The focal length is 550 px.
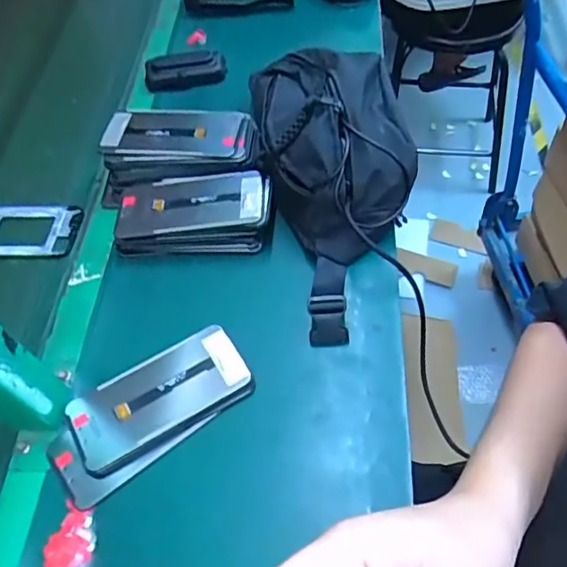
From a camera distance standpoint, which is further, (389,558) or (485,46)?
(485,46)

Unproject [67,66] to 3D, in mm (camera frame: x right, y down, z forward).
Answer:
(-329, -328, 884)

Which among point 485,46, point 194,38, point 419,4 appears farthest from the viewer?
point 485,46

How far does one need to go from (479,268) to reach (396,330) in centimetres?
106.7

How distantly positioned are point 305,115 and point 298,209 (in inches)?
3.76

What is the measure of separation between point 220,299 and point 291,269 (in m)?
0.080

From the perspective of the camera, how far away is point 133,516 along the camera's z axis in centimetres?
43.8

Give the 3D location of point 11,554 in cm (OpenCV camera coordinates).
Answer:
(-21.5, 21.6, 42.9)

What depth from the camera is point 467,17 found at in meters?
1.303

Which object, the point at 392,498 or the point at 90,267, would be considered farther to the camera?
the point at 90,267

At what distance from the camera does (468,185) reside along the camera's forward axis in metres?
1.699

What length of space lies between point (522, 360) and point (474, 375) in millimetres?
968

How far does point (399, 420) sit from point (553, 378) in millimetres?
143

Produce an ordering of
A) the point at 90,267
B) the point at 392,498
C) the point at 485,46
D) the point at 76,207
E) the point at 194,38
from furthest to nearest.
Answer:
the point at 485,46
the point at 194,38
the point at 76,207
the point at 90,267
the point at 392,498

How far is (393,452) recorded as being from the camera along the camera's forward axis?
443mm

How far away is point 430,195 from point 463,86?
0.375 metres

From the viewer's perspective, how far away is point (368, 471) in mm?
435

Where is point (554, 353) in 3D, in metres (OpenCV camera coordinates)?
(0.192, 0.050, 0.375)

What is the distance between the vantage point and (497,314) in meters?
1.391

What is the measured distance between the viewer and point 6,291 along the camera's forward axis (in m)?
0.622

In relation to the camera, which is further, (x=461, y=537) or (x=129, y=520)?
(x=129, y=520)

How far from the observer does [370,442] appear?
450 millimetres

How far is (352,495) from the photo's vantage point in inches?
16.67
